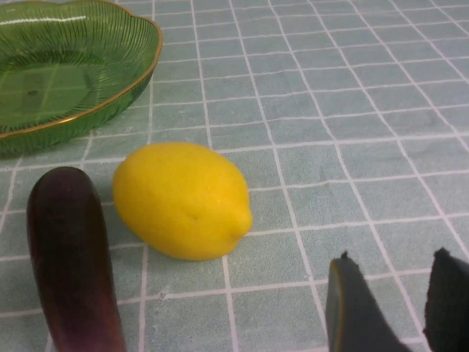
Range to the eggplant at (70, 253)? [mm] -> 216 millimetres
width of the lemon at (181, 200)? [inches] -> 3.1 inches
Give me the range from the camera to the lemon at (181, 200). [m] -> 0.232 metres
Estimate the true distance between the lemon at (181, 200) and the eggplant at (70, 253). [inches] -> 2.4 inches
